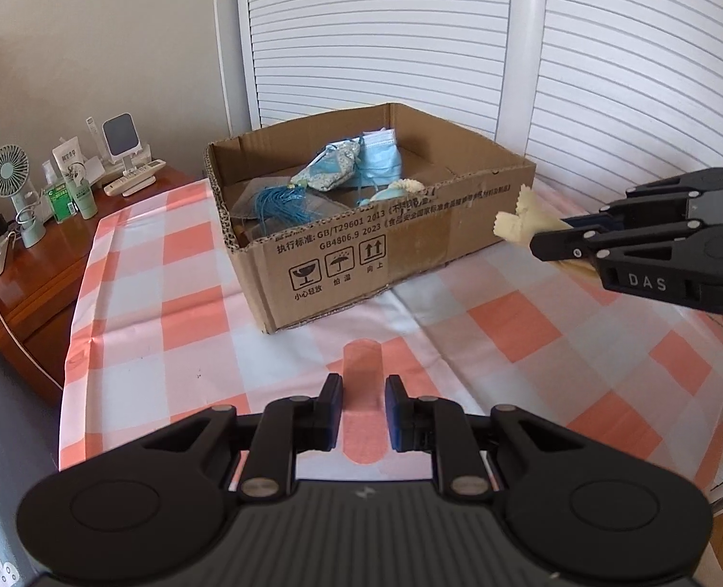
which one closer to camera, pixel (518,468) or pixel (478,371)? Pixel (518,468)
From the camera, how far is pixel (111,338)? Around 23.7cm
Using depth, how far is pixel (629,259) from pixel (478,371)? Around 12.5cm
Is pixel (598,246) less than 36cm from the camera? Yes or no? Yes
